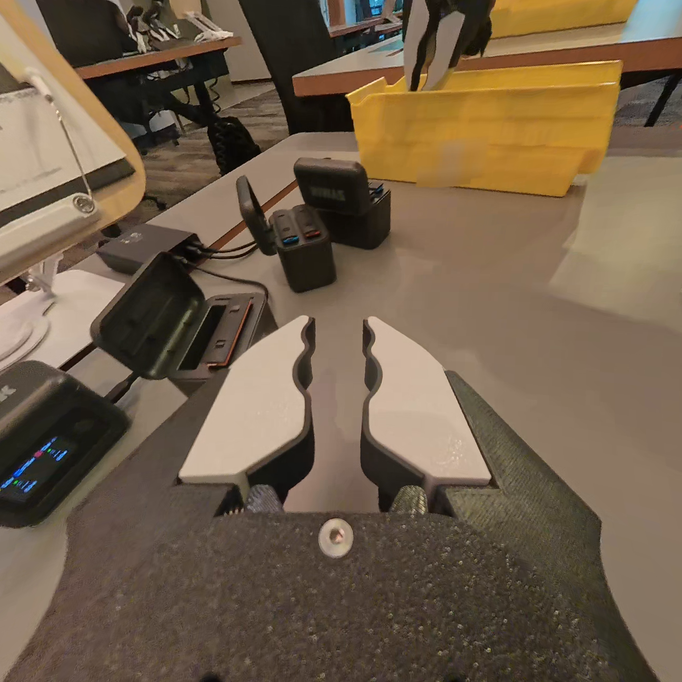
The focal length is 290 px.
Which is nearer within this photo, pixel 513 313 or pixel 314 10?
pixel 513 313

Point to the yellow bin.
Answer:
(480,133)

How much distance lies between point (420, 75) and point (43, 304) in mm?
542

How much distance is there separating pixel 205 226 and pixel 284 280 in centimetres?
19.6

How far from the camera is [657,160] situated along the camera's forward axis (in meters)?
0.365

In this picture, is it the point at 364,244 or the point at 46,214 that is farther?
the point at 364,244

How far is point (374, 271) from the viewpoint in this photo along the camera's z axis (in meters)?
0.287

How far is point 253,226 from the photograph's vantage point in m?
0.220

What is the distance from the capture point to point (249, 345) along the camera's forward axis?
0.174 metres

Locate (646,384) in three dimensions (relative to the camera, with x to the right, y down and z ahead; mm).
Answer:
(190, 27, 178)

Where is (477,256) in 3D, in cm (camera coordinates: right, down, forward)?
(13.5, -8.4, 28.3)

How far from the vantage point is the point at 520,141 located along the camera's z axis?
0.312 m

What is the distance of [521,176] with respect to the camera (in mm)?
336

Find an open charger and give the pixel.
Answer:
(206,332)

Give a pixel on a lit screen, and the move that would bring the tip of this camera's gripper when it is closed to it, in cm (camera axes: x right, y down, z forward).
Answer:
(40, 465), offset (-16.7, 7.9, 1.6)

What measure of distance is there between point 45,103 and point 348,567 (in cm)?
33.1

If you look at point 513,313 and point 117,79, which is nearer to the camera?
point 513,313

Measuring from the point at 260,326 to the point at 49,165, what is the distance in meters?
0.187

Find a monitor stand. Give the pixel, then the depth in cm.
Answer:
(37,287), 30.2 cm

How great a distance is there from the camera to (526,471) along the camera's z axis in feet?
0.212

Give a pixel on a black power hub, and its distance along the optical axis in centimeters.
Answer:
(147, 239), 33.4 centimeters

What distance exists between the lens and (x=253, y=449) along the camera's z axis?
0.068 meters
